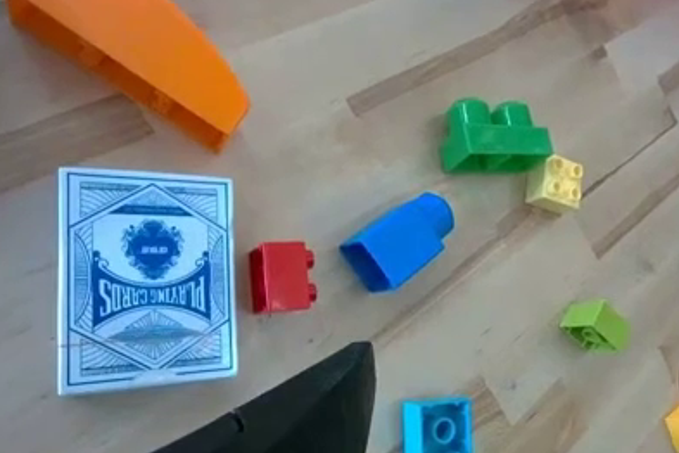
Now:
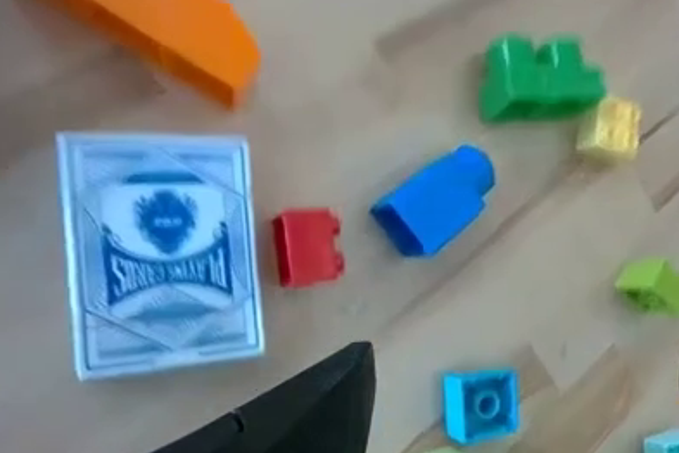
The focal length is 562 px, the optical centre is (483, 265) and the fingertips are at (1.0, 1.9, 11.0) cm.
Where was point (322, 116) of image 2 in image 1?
[300, 161]
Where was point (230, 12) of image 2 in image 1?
[225, 67]
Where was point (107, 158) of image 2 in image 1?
[103, 190]
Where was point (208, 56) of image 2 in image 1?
[203, 103]
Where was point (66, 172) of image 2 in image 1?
[63, 201]
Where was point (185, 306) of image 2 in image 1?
[166, 328]
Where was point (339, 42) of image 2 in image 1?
[317, 97]
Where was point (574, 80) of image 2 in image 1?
[525, 140]
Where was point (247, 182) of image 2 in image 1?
[230, 217]
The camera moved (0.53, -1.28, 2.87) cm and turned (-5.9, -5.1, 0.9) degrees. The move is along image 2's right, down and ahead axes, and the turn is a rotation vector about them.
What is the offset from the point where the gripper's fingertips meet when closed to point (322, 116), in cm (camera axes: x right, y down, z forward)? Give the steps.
In image 1: (300, 161)
Lens distortion: small
Corrected for the turn = (300, 161) rotated by (5.9, 5.1, -0.9) degrees = (348, 106)
Shift in x = 348 - 322 = 26 px
Pixels from centre = 348 - 483 = -135 px
Depth = (focal length * move right - pixels from centre * move ahead) / shift = (562 * 0.53 - (-135) * 2.87) / 26 = (297.86 - (-387.45)) / 26 = 685.31 / 26 = 26.4 cm
Right of the camera = (x - centre x) * depth / focal length = (322 - 483) * 26.4 / 562 = -7.6 cm
Down from the camera = (y - centre y) * depth / focal length = (116 - 265) * 26.4 / 562 = -7.0 cm
Offset = (right, down, depth) - fingertips = (-7.6, -7.0, 26.4) - (1.0, 1.9, 11.0) = (-8.6, -8.9, 15.4) cm
Between the fingers? no
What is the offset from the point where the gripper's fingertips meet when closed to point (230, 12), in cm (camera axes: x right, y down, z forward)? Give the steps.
In image 1: (225, 67)
Lens distortion: small
Corrected for the turn = (225, 67) rotated by (5.9, 5.1, -0.9) degrees = (271, 12)
Shift in x = 271 - 230 = 41 px
Pixels from centre = 271 - 483 = -212 px
Depth = (focal length * move right - pixels from centre * move ahead) / shift = (562 * 0.53 - (-212) * 2.87) / 41 = (297.86 - (-608.44)) / 41 = 906.3 / 41 = 22.1 cm
Right of the camera = (x - centre x) * depth / focal length = (230 - 483) * 22.1 / 562 = -9.9 cm
Down from the camera = (y - centre y) * depth / focal length = (12 - 265) * 22.1 / 562 = -9.9 cm
Offset = (right, down, depth) - fingertips = (-9.9, -9.9, 22.1) - (1.0, 1.9, 11.0) = (-10.9, -11.8, 11.1) cm
Between the fingers? no
